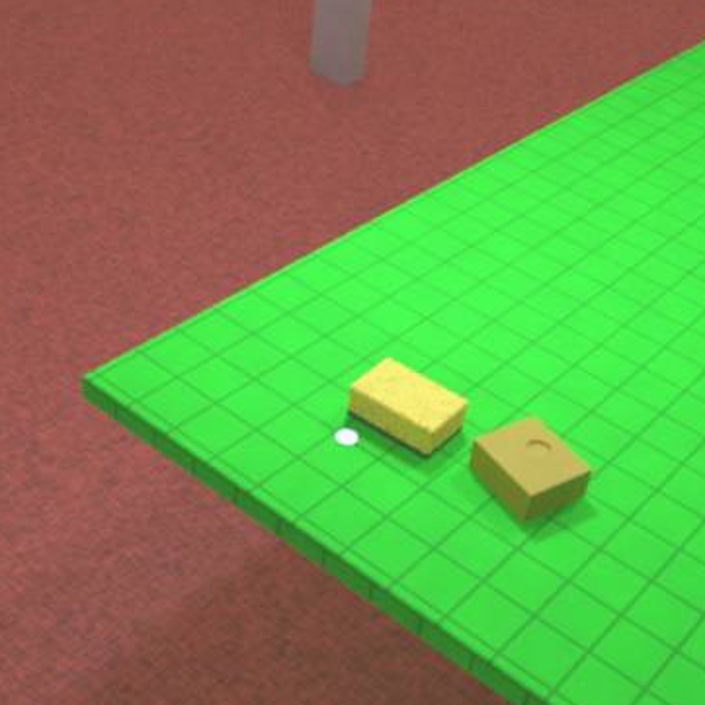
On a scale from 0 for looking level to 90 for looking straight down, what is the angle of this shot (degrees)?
37°.
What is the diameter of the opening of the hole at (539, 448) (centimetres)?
2.4 cm.
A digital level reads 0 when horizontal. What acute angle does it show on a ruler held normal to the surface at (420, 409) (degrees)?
90°.
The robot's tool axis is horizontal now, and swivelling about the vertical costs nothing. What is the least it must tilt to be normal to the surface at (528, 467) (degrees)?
89°.
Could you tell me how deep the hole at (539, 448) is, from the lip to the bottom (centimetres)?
0.3 cm.
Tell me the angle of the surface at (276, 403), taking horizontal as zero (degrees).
0°.
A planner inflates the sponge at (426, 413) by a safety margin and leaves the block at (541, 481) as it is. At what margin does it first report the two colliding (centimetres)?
3.2 cm.
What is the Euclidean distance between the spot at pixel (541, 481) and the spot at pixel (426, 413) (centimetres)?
12.8 cm.
